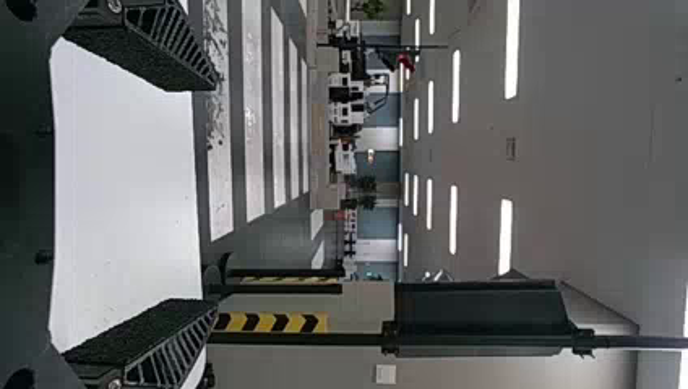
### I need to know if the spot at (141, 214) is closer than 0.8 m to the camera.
Yes

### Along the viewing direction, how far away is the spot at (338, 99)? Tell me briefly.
About 9.15 m from the camera.

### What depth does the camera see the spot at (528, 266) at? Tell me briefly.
3.52 m.

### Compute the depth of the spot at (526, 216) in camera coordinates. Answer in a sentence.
It's about 3.59 m away.

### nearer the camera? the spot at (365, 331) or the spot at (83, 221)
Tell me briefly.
Looks like the spot at (83, 221).

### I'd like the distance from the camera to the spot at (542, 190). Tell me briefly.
3.28 m, roughly.

